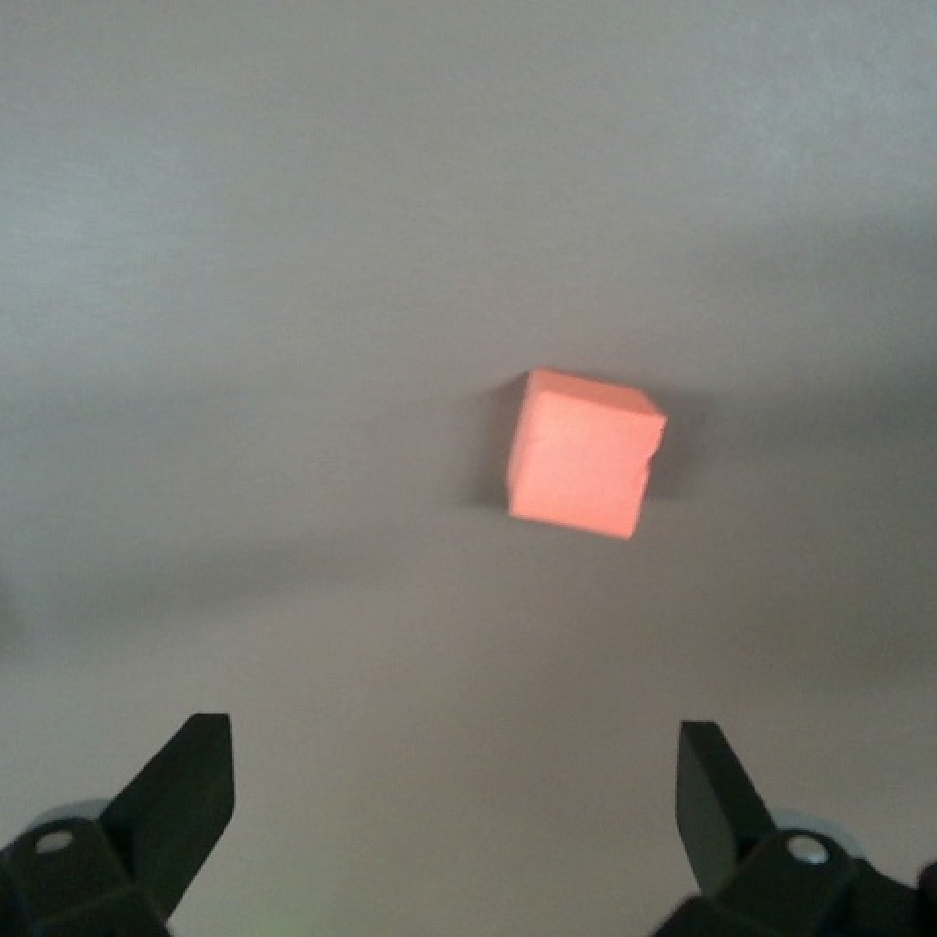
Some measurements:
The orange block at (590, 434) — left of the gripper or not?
Nope
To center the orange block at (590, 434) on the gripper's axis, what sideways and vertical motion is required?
5.0 cm right, 6.5 cm up
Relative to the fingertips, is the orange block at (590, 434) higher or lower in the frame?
Higher
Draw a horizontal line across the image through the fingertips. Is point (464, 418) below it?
Nope
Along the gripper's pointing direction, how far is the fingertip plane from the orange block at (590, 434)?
19.1 cm
